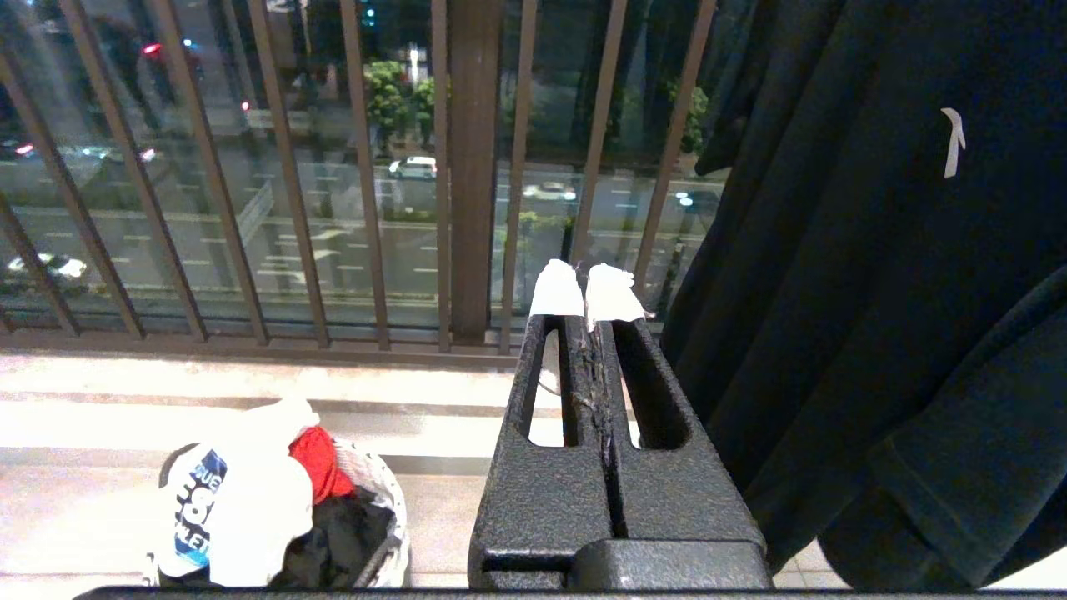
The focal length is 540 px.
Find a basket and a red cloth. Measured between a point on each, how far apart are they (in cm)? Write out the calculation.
Basket: at (364, 467), depth ≈ 83.9 cm
Red cloth: at (313, 451), depth ≈ 85.0 cm
Gap across the image ≈ 8.8 cm
Depth gap = 85.0 − 83.9 = 1.1 cm
Total distance = √(gap across the image² + depth gap²) = √(8.8² + 1.1²) = 8.9 cm
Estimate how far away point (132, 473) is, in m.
1.22
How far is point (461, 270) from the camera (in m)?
1.05
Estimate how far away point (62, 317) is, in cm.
112.6
